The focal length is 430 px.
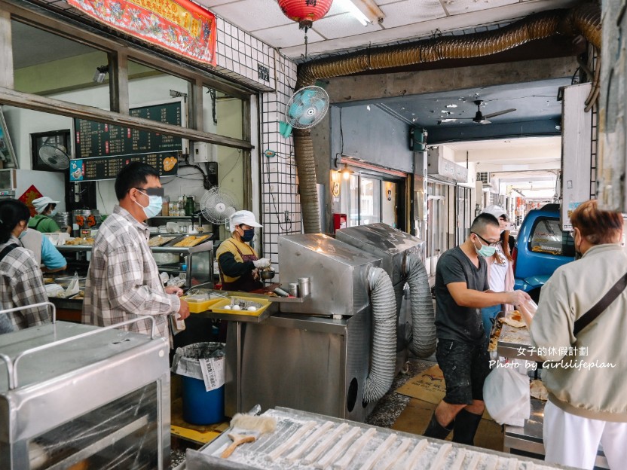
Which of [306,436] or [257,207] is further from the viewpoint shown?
[257,207]

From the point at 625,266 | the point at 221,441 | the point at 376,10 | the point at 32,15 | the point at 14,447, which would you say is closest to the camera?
the point at 14,447

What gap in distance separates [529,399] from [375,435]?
179cm

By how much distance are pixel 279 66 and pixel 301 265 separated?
3135 mm

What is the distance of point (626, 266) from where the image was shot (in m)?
2.02

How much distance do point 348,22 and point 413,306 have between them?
3.19m

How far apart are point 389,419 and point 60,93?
7.41 meters

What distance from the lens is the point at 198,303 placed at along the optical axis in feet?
11.7

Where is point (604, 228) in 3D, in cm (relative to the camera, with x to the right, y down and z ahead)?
(142, -3, 209)

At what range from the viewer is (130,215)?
295cm

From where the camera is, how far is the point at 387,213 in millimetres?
10029

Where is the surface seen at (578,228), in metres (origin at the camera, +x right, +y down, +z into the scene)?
(1.37, -0.03, 2.23)

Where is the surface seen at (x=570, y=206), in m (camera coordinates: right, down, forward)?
(2.54, -0.29, 4.25)

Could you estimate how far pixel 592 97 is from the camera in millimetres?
3957

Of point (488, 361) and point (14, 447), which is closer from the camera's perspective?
point (14, 447)

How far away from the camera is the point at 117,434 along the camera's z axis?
54.1 inches

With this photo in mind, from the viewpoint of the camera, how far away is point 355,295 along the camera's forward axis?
3637 mm

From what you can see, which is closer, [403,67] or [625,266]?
[625,266]

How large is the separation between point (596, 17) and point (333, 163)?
3632mm

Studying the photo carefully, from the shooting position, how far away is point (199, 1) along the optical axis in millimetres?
4269

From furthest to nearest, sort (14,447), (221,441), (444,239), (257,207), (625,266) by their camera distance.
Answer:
1. (444,239)
2. (257,207)
3. (625,266)
4. (221,441)
5. (14,447)

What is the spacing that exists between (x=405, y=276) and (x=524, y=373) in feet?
7.51

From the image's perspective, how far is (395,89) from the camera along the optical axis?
599cm
